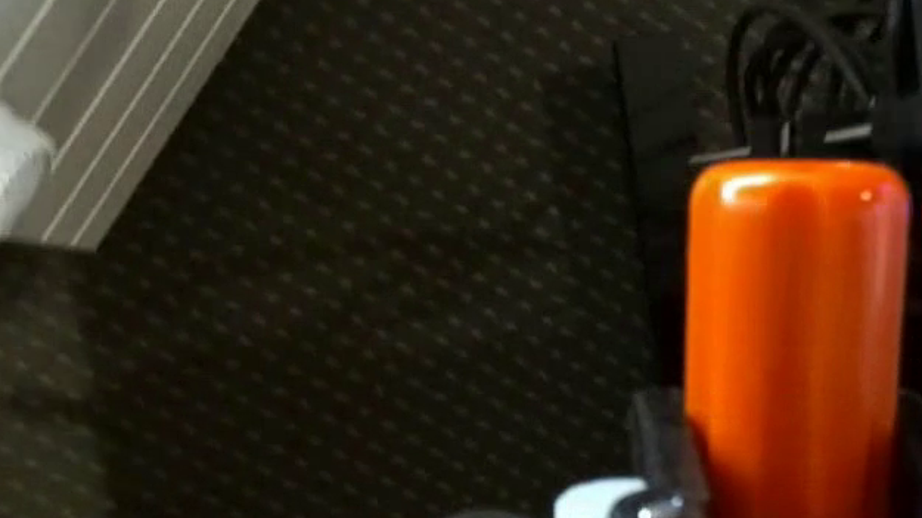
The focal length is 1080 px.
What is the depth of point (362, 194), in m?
1.070
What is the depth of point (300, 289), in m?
1.059
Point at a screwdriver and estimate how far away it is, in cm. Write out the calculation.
Pixel: (797, 322)
Endpoints: (687, 419), (894, 431)
Span in pixels = √((894 - 687)² + (431 - 419)²) = 207 px
Physical span ≈ 2.8 cm
Distance = focal length · physical span / span in pixels = 1080 · 2.8 / 207 = 14.6 cm
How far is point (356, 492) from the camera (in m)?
1.068
